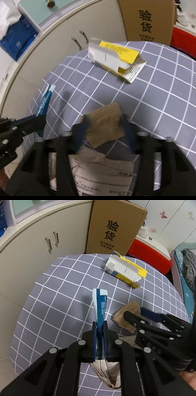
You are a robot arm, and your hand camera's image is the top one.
<question>I want the one farther from the camera, the spot at (107, 41) or the spot at (61, 115).</question>
<answer>The spot at (107, 41) is further.</answer>
<question>How do the spot at (51, 35) and the spot at (82, 110) compare, which is closer to the camera?</question>
<answer>The spot at (82, 110) is nearer.</answer>
<question>Could you tell me how far apart the spot at (51, 35) and the spot at (82, 110) really are?</question>
<answer>~43.2 centimeters</answer>
<question>quick q: the spot at (113, 82) farther from cam than the spot at (114, 31)?</question>
<answer>no</answer>
<question>Please determine how far apart the spot at (119, 149) and the spot at (61, 115) are.</question>
<answer>It comes to 12.0 centimeters.</answer>
<question>Need depth of the spot at (119, 149) from the camera.</question>
<answer>Looks like 11.5 centimeters.</answer>
